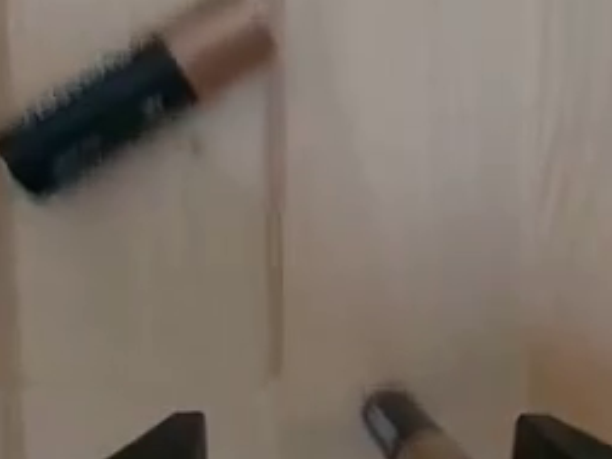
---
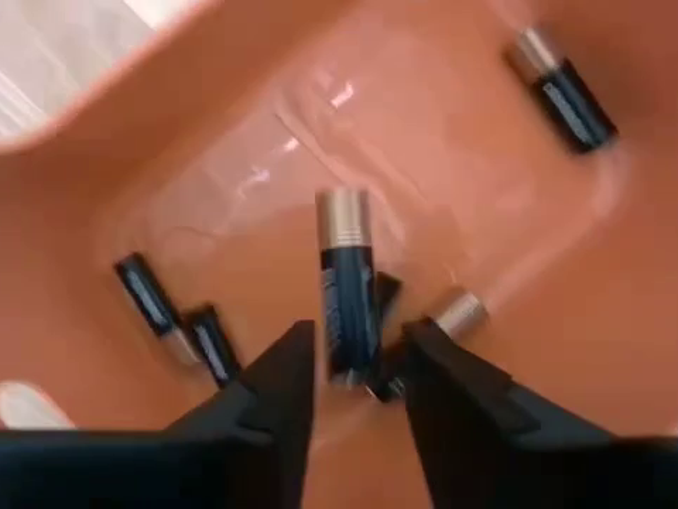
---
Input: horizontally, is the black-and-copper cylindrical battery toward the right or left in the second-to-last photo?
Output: left
